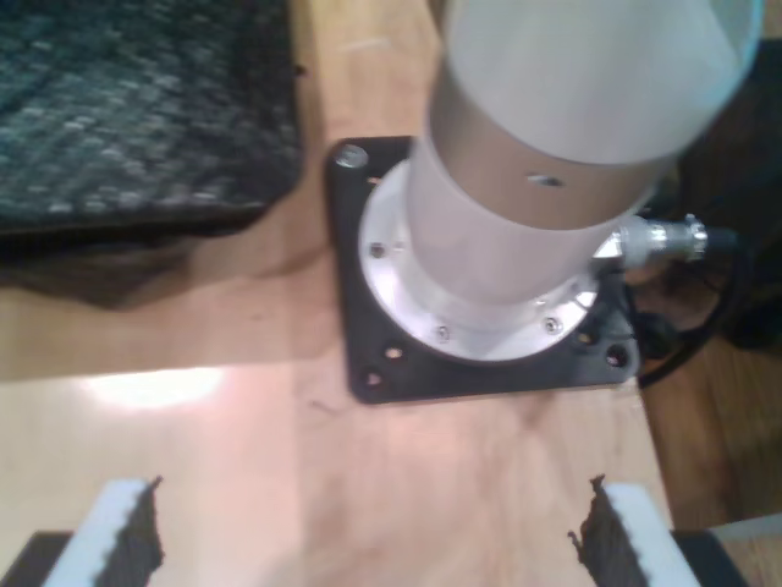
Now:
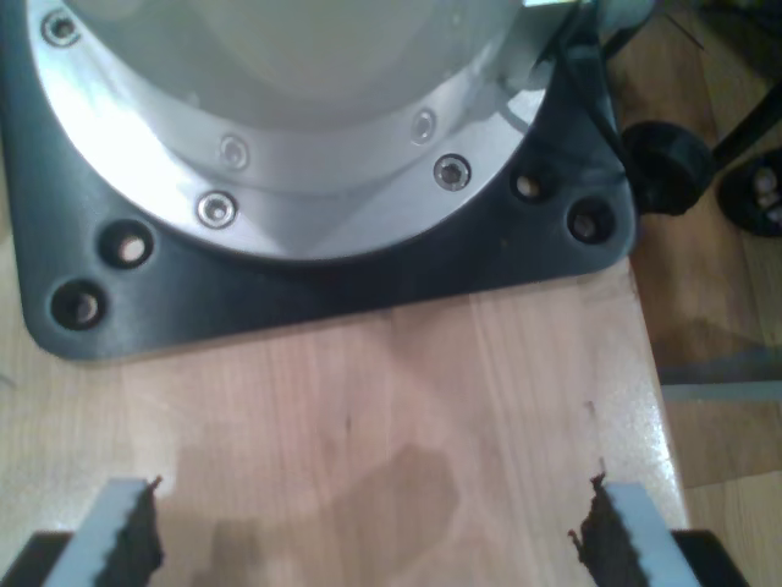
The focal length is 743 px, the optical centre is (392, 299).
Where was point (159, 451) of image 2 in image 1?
[402, 454]
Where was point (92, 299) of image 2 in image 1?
[374, 375]
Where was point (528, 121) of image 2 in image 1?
[587, 306]
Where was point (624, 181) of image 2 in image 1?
[633, 339]
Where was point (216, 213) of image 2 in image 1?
[441, 335]
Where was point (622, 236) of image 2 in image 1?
[631, 365]
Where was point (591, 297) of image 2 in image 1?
[617, 396]
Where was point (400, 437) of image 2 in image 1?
[520, 458]
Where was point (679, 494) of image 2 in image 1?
[665, 502]
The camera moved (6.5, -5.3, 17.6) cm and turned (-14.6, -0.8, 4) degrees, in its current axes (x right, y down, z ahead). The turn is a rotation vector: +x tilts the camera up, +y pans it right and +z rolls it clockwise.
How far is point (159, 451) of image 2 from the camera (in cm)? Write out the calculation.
In image 1: (402, 454)
Lens distortion: small
With the camera's turn undone = (402, 454) rotated by (14.6, 0.8, -4) degrees = (416, 261)
Disparity in x = 416 - 159 = 257 px
Pixels from centre = 416 - 392 = 24 px
Depth = (focal length * move right - pixels from centre * move ahead) / disparity = (743 * 6.5 - 24 * 17.6) / 257 = (4829.5 - 422.4) / 257 = 4407.1 / 257 = 17.1 cm
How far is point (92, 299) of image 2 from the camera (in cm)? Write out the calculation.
In image 1: (374, 375)
Lens distortion: small
With the camera's turn undone = (374, 375) rotated by (14.6, 0.8, -4) degrees = (383, 185)
Disparity in x = 383 - 92 = 291 px
Pixels from centre = 383 - 392 = -9 px
Depth = (focal length * move right - pixels from centre * move ahead) / disparity = (743 * 6.5 - (-9) * 17.6) / 291 = (4829.5 - (-158.4)) / 291 = 4987.9 / 291 = 17.1 cm
